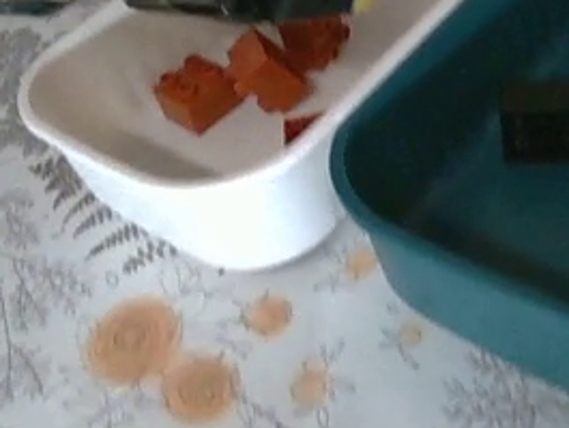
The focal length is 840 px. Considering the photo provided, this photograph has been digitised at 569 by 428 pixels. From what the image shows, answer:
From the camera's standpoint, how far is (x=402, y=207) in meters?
0.344

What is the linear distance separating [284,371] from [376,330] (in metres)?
0.038

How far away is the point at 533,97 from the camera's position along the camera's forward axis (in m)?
0.340

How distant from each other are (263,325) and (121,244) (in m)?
0.089

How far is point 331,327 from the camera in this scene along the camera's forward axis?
1.082ft

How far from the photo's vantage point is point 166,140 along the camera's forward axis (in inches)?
16.73

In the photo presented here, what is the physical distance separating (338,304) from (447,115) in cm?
9.2

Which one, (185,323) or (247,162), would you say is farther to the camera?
(247,162)

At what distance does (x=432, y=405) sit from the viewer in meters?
0.298

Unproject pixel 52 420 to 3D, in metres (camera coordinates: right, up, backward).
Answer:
(-0.089, -0.079, -0.332)

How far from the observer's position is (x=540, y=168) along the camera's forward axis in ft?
1.161

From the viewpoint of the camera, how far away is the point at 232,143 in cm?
41.0

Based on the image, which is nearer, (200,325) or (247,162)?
(200,325)

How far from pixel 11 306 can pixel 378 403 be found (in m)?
0.174

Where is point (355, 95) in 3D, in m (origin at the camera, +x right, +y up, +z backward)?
(0.027, 0.044, -0.311)

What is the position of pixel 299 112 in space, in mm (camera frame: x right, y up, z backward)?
(8, 50, -412)

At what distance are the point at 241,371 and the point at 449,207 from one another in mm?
108

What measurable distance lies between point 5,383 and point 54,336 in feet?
0.087

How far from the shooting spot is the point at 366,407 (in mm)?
304

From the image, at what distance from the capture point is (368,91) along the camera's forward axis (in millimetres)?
312
